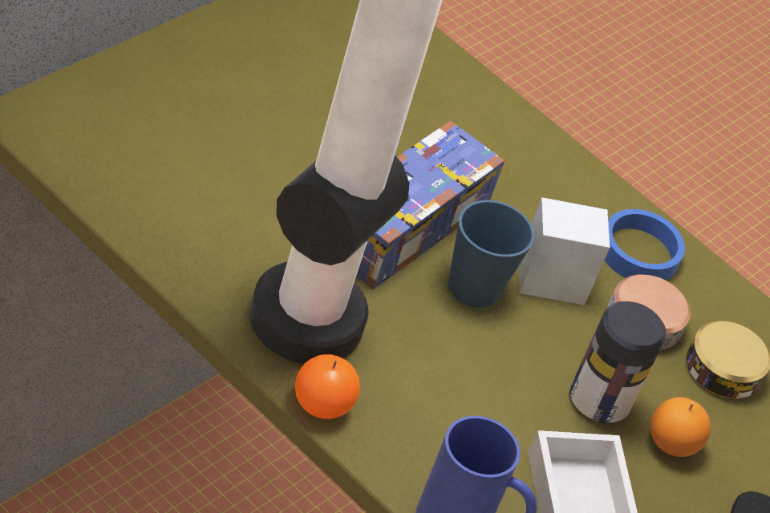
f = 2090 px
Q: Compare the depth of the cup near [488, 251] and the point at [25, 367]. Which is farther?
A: When the cup near [488, 251] and the point at [25, 367] are compared by camera distance, the farther is the point at [25, 367].
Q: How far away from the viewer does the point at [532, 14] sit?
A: From where the picture was taken, the point at [532, 14] is about 3.94 m away.
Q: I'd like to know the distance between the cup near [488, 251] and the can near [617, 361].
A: Measured point to point, the cup near [488, 251] and the can near [617, 361] are 0.18 m apart.
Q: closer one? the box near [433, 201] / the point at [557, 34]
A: Of the point at [557, 34] and the box near [433, 201], the one nearer the lens is the box near [433, 201].
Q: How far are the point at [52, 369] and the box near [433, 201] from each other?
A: The segment joining the point at [52, 369] and the box near [433, 201] has a length of 0.77 m.
